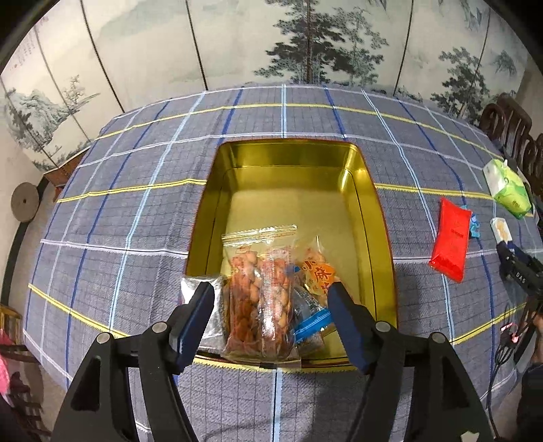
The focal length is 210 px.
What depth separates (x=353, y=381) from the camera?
0.149 meters

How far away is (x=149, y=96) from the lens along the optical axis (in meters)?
0.781

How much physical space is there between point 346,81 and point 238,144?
2.893ft

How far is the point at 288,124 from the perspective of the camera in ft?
1.092

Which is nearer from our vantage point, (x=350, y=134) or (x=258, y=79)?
(x=350, y=134)

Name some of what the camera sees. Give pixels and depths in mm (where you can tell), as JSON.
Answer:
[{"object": "gold-lined tin", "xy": [292, 170], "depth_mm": 273}, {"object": "red packet", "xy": [451, 238]}]

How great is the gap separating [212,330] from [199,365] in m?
0.070

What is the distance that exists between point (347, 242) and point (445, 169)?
275 millimetres

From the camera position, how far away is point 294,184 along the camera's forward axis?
0.263m

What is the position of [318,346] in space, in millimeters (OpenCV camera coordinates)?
(39, 94, 149)

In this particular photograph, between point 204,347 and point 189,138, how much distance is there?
13.26 inches

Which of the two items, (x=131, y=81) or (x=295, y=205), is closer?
(x=295, y=205)

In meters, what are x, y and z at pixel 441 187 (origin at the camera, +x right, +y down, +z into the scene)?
(0.281, -0.071, 0.253)

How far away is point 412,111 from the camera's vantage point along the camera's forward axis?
37.4 cm

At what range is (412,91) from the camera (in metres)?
0.742

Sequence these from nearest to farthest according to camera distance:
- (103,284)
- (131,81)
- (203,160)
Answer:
(103,284)
(203,160)
(131,81)

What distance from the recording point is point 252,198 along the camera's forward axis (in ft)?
0.840

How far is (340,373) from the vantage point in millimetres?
155
